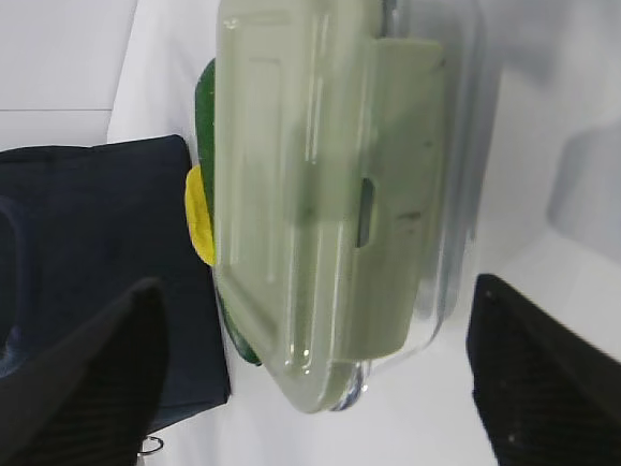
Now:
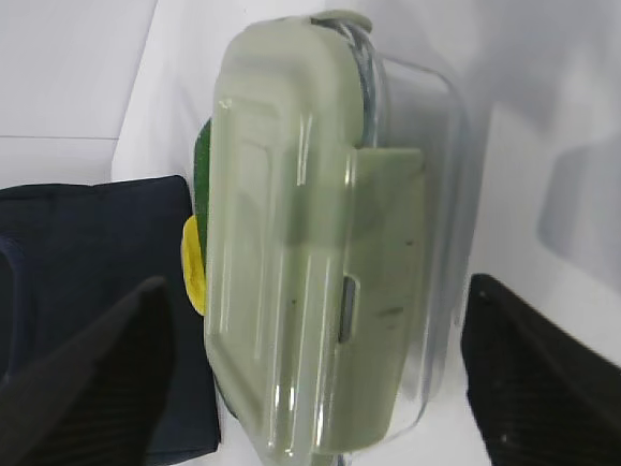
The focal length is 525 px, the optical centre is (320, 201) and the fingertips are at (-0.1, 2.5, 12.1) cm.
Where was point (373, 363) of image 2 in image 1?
[392, 270]
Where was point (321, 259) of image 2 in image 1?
[338, 164]
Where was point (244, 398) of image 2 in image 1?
[258, 323]
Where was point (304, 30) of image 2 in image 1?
out of view
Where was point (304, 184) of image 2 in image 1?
[319, 88]
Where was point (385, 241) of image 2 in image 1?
[404, 142]
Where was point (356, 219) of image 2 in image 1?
[374, 118]
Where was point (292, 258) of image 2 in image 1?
[307, 168]
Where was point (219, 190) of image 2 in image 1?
[225, 118]
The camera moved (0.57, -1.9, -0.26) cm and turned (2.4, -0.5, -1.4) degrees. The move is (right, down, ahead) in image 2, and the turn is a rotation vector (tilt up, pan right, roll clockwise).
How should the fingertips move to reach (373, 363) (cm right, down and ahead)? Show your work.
Match in image 1: (392, 270)
Lens distortion: small
With the camera's turn undone = (392, 270) rotated by (-2.4, 0.5, 1.4) degrees = (395, 294)
Disparity in y = 294 - 363 = -69 px
Pixels from centre = 294 - 201 = 93 px
Depth = (focal length * move down - pixels from centre * move ahead) / disparity = (525 * (-1.9) - 93 * (-0.26)) / (-69) = (-997.5 - (-24.18)) / (-69) = -973.32 / (-69) = 14.1 cm
Right of the camera = (x - centre x) * depth / focal length = (373 - 320) * 14.1 / 525 = 1.4 cm
Down from the camera = (y - centre y) * depth / focal length = (363 - 201) * 14.1 / 525 = 4.4 cm
Offset = (right, down, depth) - fingertips = (1.4, 4.4, 14.1) - (-0.1, 2.5, 12.1) = (1.5, 1.9, 2.0) cm
Would closing now pinch that exact spot? no
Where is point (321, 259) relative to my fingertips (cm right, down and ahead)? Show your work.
Match in image 1: (338, 164)
Lens distortion: small
With the camera's turn undone = (338, 164) rotated by (-2.4, 0.5, 1.4) degrees = (343, 187)
Disparity in y = 187 - 259 = -72 px
Pixels from centre = 187 - 201 = -14 px
Depth = (focal length * move down - pixels from centre * move ahead) / disparity = (525 * (-1.9) - (-14) * (-0.26)) / (-72) = (-997.5 - 3.64) / (-72) = -1001.14 / (-72) = 13.9 cm
Right of the camera = (x - centre x) * depth / focal length = (321 - 320) * 13.9 / 525 = 0.0 cm
Down from the camera = (y - centre y) * depth / focal length = (259 - 201) * 13.9 / 525 = 1.5 cm
Offset = (right, down, depth) - fingertips = (0.0, 1.5, 13.9) - (-0.1, 2.5, 12.1) = (0.1, -1.0, 1.8) cm
Would closing now pinch that exact spot? no
